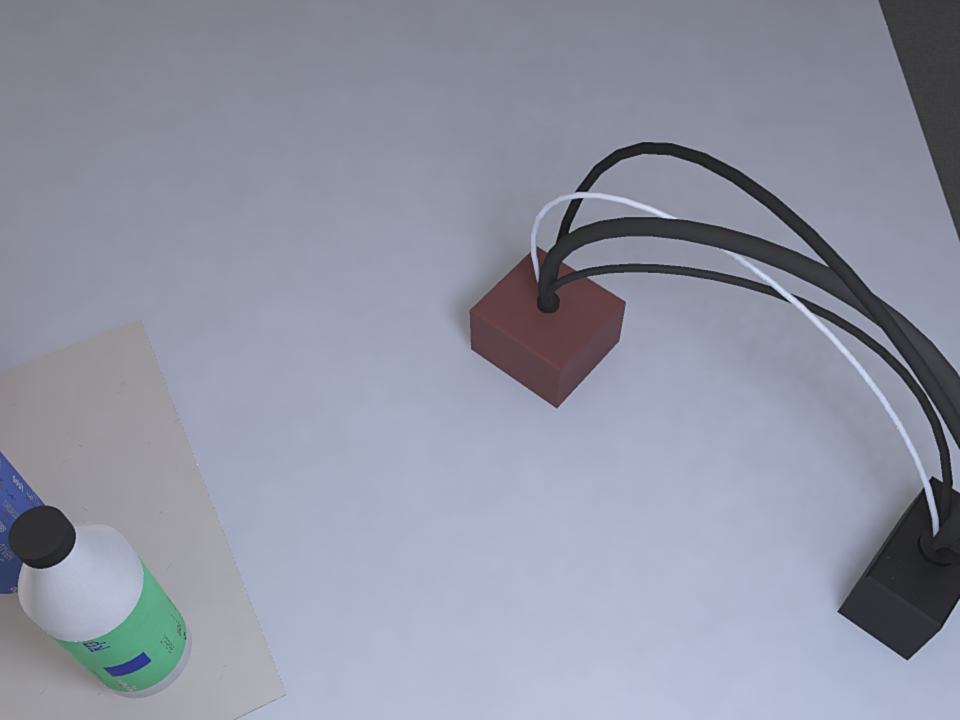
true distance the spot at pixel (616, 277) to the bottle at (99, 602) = 0.484 m
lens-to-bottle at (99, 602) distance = 0.566 m
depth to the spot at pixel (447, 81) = 1.000 m
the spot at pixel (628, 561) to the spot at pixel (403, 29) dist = 0.598 m
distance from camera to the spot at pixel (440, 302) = 0.854 m
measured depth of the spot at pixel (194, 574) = 0.724 m
